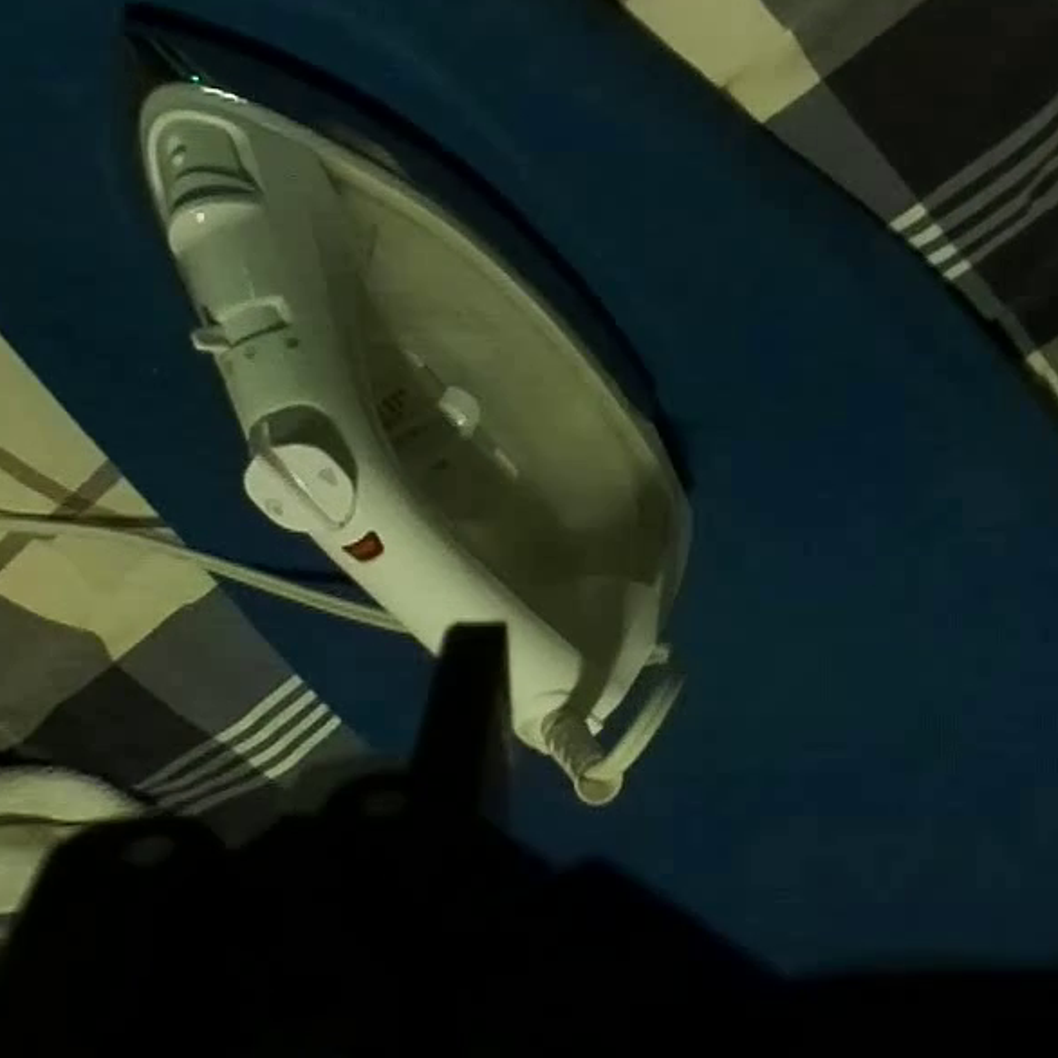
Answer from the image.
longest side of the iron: 226 millimeters
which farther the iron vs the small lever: The iron
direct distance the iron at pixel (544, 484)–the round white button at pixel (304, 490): 118 millimeters
